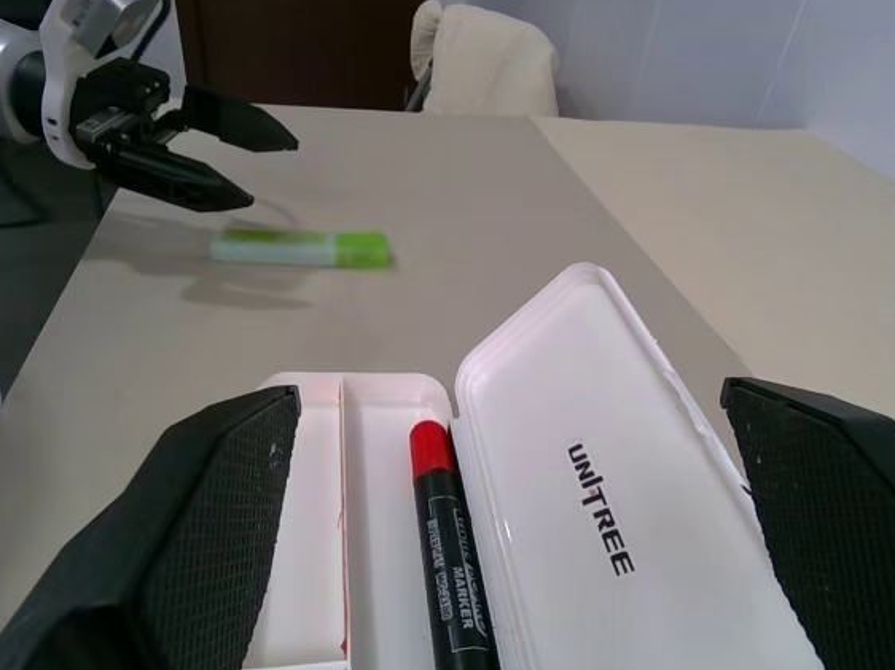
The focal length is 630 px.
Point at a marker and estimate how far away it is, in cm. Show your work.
Location: (456, 597)
Edge pixels: (426, 581), (478, 572)
Apparent size = sqrt((478 - 426)^2 + (581 - 572)^2) = 53 px
True size: about 1.9 cm
Depth = focal length * true size / apparent size = 630 * 1.9 / 53 = 22.6 cm
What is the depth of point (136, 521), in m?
0.062
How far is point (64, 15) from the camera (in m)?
0.298
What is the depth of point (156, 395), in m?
0.307
